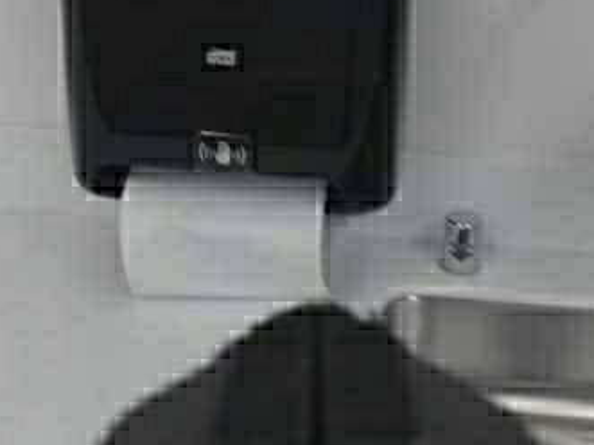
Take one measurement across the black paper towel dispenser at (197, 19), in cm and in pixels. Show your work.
Real span ≈ 29.1 cm
Edges: (67, 19), (402, 19)
Span in the image = 402 - 67 = 335 px
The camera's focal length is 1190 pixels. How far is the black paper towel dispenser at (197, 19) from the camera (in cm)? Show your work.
Depth = focal length · real span / span in the image = 1190 · 29.1 / 335 = 103.4 cm
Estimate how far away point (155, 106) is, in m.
1.045
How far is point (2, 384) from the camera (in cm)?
99.6
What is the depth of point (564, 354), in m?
1.186
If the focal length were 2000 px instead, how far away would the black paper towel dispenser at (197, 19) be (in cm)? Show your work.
Depth = focal length · real span / span in the image = 2000 · 29.1 / 335 = 173.7 cm
